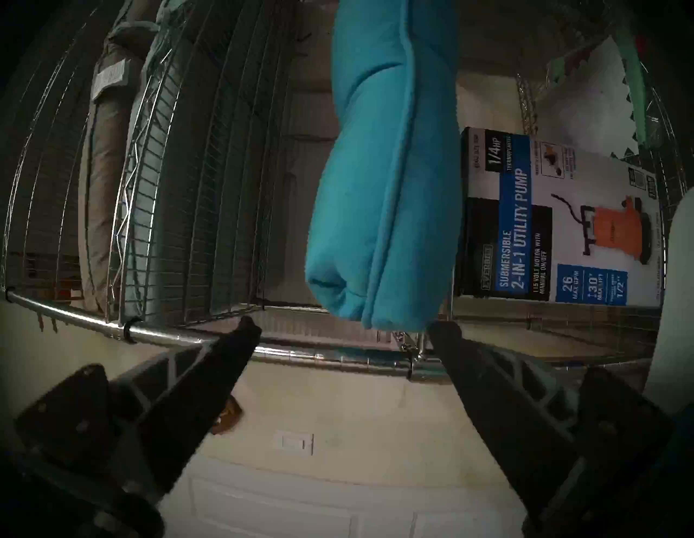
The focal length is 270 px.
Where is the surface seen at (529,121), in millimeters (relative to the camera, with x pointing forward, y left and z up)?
(685, -542, 426)

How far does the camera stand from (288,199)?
0.87 meters

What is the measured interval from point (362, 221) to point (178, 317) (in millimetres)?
420

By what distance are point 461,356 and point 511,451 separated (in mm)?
34

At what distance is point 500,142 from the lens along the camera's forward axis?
0.29 meters

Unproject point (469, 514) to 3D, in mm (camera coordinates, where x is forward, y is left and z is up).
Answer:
(703, -414, -826)

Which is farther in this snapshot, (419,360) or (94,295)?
(94,295)

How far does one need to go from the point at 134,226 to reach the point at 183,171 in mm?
123

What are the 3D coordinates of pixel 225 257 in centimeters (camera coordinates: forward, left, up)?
(54.1, 25.1, 1.9)

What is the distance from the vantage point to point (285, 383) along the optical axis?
753mm

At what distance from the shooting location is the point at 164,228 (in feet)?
1.19

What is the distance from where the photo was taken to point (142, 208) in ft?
1.05

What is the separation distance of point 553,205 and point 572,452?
0.33 metres

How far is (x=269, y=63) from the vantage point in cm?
65.5

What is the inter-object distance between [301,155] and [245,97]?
12.58 inches

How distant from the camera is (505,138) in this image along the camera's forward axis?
290 mm

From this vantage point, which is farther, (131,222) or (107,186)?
(107,186)

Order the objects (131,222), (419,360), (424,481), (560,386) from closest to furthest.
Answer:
(560,386) → (419,360) → (131,222) → (424,481)

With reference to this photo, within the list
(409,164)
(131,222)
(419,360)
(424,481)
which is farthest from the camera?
(424,481)

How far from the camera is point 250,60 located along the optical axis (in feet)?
1.80

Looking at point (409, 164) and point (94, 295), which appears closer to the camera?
point (409, 164)

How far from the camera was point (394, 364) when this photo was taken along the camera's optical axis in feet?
0.81

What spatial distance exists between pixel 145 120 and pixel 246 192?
0.32m
